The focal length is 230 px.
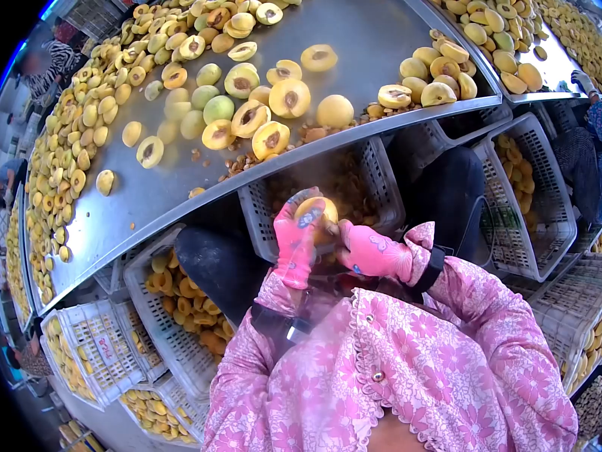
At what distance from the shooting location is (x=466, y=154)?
1.058ft

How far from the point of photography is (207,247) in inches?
14.95

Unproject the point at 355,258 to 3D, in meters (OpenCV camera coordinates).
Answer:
(0.076, 0.046, 0.314)

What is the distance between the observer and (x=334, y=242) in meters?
0.353

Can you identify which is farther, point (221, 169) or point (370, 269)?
point (221, 169)

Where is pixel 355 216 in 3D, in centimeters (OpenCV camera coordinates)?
(16.7, -2.8, 69.5)

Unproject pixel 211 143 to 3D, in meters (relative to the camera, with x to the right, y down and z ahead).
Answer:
(-0.171, -0.153, 0.395)

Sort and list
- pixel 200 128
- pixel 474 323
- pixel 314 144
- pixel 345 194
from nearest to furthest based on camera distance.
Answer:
pixel 474 323 → pixel 314 144 → pixel 200 128 → pixel 345 194

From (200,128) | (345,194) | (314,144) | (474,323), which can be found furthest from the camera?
(345,194)

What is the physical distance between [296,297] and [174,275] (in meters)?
0.560

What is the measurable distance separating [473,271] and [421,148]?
1.844ft

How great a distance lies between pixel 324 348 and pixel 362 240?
0.502 feet

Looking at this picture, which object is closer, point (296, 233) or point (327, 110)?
point (296, 233)

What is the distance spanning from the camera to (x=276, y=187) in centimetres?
79.5

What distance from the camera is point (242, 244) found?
479 millimetres

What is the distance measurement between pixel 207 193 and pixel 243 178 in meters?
0.070

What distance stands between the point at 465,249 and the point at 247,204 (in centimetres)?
47.2

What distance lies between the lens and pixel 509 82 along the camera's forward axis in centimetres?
29.8

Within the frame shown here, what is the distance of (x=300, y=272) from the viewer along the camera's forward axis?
1.061 ft

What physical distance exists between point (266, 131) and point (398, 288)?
0.333 meters

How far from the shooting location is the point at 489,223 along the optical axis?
2.277 feet

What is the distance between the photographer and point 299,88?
14.53 inches

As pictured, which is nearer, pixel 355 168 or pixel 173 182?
pixel 173 182
